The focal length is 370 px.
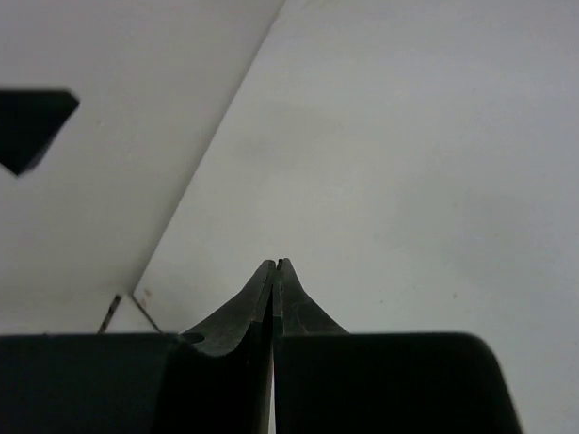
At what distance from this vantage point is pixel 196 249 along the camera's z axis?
61.9 centimetres

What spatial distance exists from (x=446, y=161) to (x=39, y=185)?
58.6 cm

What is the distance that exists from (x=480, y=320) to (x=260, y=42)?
2.088ft

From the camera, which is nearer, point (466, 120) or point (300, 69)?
point (466, 120)

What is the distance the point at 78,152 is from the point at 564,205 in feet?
2.11

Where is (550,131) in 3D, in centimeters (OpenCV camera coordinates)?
(23.7, -7.8, 33.4)

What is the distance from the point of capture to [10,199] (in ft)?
1.83

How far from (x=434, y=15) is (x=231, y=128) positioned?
1.223 ft

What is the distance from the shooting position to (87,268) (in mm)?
660

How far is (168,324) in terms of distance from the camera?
59.8cm

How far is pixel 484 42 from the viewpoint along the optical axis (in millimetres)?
409

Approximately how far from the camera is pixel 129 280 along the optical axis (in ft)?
2.35

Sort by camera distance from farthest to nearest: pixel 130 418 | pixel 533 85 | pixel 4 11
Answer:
pixel 4 11 → pixel 533 85 → pixel 130 418

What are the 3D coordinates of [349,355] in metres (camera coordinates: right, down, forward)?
(0.005, 0.012, 0.032)

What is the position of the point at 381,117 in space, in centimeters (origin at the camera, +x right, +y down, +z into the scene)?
(11.5, -12.5, 46.4)

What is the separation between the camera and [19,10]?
49.9 cm

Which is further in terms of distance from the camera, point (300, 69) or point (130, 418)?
point (300, 69)

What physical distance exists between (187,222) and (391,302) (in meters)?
0.41

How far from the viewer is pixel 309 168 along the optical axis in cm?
51.5

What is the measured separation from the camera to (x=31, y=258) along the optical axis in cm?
60.0

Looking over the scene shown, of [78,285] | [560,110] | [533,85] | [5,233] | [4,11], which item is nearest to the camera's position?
[560,110]

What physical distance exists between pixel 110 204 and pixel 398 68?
0.52 metres

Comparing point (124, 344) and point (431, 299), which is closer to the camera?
point (124, 344)
